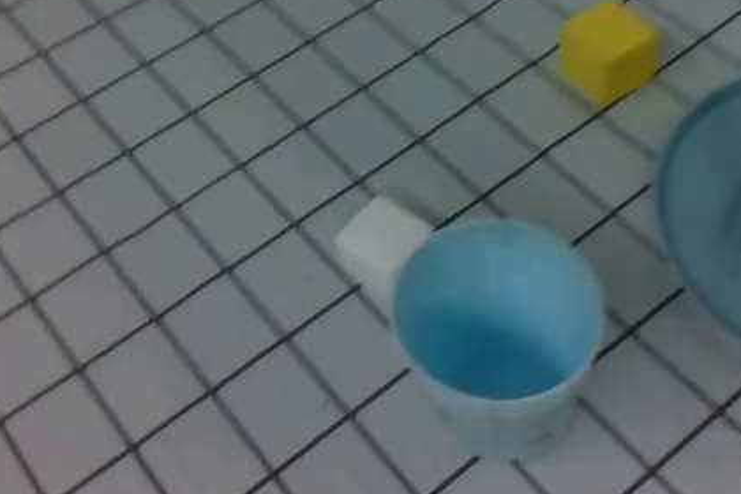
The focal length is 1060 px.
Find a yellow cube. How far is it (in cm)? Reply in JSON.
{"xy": [609, 46], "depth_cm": 53.2}
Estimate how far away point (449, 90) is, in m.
0.570
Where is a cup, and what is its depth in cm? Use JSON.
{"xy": [491, 302], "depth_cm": 43.9}
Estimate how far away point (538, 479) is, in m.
0.433
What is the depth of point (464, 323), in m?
0.443
